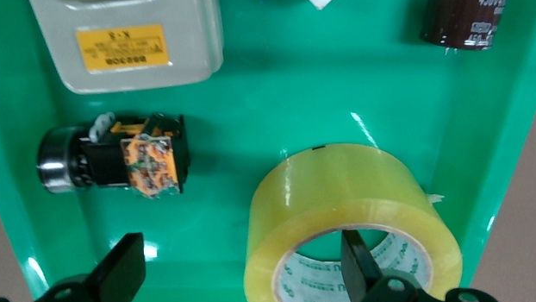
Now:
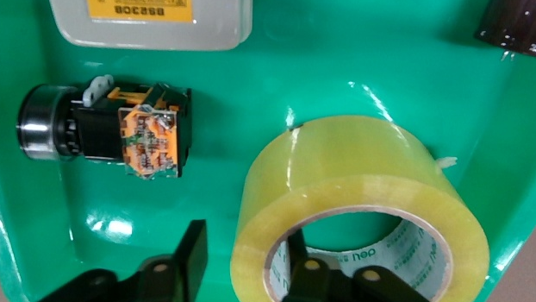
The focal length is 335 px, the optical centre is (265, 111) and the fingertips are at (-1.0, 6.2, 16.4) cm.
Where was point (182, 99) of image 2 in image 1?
[175, 125]
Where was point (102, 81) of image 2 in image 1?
[104, 118]
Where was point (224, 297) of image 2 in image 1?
[239, 300]
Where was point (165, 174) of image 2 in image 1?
[169, 192]
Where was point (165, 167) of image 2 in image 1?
[167, 186]
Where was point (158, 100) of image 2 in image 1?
[155, 128]
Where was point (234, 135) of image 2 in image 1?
[227, 151]
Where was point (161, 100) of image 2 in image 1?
[157, 128]
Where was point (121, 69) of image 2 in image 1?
[120, 105]
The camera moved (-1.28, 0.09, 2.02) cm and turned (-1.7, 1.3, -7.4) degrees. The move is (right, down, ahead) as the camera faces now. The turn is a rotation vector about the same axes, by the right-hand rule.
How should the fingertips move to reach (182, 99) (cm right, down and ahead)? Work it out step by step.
Same point in image 1: (175, 125)
Lens distortion: small
Corrected for the turn = (175, 125) rotated by (1.7, -1.3, 7.4) degrees = (166, 103)
Shift in x = 166 - 182 = -16 px
Pixels from centre = 166 - 265 = -99 px
Depth = (focal length * move right - pixels from centre * move ahead) / shift = (335 * (-1.28) - (-99) * 2.02) / (-16) = (-428.8 - (-199.98)) / (-16) = -228.82 / (-16) = 14.3 cm
Right of the camera = (x - centre x) * depth / focal length = (182 - 265) * 14.3 / 335 = -3.5 cm
Down from the camera = (y - centre y) * depth / focal length = (99 - 111) * 14.3 / 335 = -0.5 cm
From the fingertips = (right, down, depth) - fingertips = (-3.5, -0.5, 14.3) - (-1.0, 6.2, 16.4) = (-2.5, -6.7, -2.1) cm
Would the fingertips close on that exact spot? no
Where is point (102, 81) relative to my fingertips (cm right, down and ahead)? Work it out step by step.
Same point in image 1: (104, 118)
Lens distortion: small
Corrected for the turn = (104, 118) rotated by (1.7, -1.3, 7.4) degrees = (96, 87)
Shift in x = 96 - 102 = -6 px, too small to triangulate
Estimated depth ~ 14.5 cm
Right of the camera = (x - centre x) * depth / focal length = (102 - 265) * 14.5 / 335 = -7.1 cm
Down from the camera = (y - centre y) * depth / focal length = (81 - 111) * 14.5 / 335 = -1.3 cm
From the fingertips = (right, down, depth) - fingertips = (-7.1, -1.3, 14.5) - (-1.0, 6.2, 16.4) = (-6.1, -7.5, -1.9) cm
Would the fingertips close on that exact spot? no
